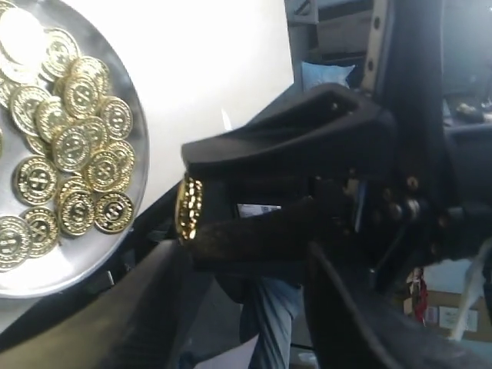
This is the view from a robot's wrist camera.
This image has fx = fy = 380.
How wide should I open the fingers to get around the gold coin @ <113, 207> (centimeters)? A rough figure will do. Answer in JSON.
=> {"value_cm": 3}
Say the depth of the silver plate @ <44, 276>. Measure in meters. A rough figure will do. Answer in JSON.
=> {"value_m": 0.26}
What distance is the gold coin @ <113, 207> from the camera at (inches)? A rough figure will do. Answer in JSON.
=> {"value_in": 13}
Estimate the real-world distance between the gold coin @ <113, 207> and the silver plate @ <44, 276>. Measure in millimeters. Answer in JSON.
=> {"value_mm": 78}
